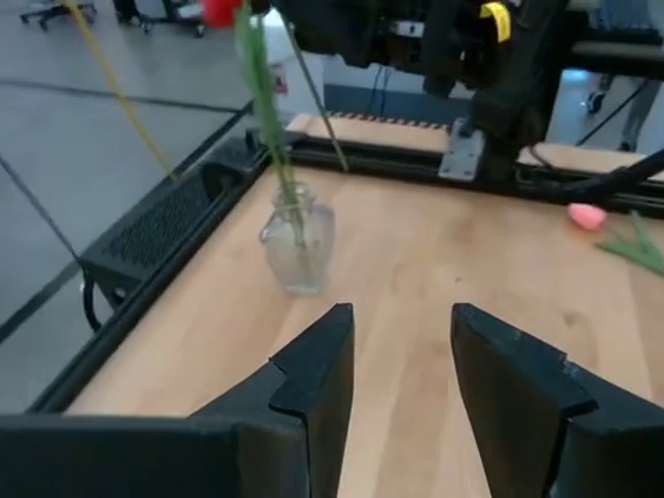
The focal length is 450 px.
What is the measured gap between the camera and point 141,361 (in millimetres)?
480

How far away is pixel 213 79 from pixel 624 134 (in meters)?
2.756

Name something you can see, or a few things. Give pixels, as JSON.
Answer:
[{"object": "clear glass vase", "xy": [298, 249]}]

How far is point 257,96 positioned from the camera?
0.417 metres

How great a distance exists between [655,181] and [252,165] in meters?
0.609

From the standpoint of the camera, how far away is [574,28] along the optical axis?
90.9 centimetres

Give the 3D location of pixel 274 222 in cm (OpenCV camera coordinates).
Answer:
(-6.0, -2.9, 48.6)

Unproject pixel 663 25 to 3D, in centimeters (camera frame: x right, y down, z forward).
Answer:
(75.8, -51.2, 96.9)

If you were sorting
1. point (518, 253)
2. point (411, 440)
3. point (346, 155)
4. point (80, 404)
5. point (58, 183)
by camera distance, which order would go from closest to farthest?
point (411, 440) → point (80, 404) → point (518, 253) → point (346, 155) → point (58, 183)

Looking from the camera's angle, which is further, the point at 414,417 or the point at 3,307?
the point at 3,307

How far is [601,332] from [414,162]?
37.9cm

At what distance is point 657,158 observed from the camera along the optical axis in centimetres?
55.4

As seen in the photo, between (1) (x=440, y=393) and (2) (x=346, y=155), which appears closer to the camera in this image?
(1) (x=440, y=393)

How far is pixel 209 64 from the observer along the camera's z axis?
3659 mm

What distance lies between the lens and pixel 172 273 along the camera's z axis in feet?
1.857

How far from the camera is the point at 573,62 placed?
37.76 inches

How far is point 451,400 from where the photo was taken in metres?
0.420

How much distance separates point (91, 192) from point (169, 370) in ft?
7.361
